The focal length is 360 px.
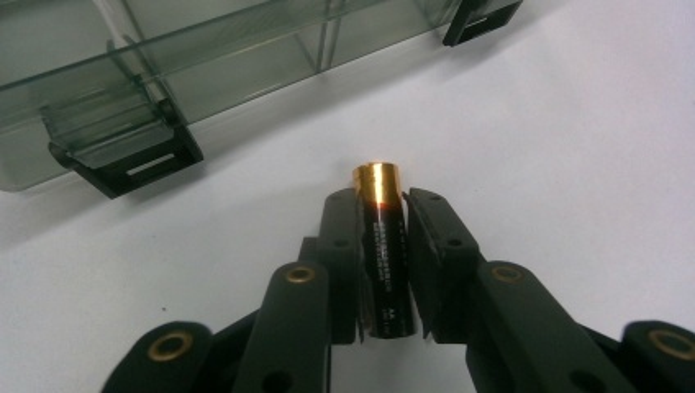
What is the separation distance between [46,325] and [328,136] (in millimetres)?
94

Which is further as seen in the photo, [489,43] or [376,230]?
[489,43]

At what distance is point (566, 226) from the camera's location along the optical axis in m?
0.126

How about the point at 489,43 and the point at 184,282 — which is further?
the point at 489,43

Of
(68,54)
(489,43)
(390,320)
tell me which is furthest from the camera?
(489,43)

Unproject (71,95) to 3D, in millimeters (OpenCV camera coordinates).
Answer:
(-56, -20, 71)

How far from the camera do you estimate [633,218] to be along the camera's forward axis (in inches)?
5.20

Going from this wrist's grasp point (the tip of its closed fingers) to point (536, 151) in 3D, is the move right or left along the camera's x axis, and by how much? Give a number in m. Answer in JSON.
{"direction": "right", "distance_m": 0.060}

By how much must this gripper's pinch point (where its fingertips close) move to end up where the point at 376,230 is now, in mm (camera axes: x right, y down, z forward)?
(-2, 1, -23)

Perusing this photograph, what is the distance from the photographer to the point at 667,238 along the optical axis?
133mm

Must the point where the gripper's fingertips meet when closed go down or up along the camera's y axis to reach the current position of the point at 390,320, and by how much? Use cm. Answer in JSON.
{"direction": "down", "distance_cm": 2.3}

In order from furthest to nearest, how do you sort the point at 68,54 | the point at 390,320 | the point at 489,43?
the point at 489,43 → the point at 68,54 → the point at 390,320

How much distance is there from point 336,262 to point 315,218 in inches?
1.62

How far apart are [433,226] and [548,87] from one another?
98 mm

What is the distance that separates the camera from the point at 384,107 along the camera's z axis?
0.404 feet

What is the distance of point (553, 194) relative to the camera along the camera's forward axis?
0.128 metres

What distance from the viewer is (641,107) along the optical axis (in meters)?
0.144

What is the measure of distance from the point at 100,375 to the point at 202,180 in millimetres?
58

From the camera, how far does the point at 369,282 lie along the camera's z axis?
8.9cm

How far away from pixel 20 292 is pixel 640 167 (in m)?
0.208

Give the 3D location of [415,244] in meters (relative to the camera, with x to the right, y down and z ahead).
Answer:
(0.016, 0.011, 0.084)

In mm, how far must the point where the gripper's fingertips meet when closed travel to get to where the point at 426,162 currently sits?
27

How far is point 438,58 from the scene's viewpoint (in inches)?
5.18

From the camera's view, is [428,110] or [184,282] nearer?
[184,282]

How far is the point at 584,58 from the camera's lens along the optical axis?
0.473 feet

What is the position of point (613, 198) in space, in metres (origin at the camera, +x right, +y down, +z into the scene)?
(0.100, 0.001, 0.132)

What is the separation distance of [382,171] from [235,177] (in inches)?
1.83
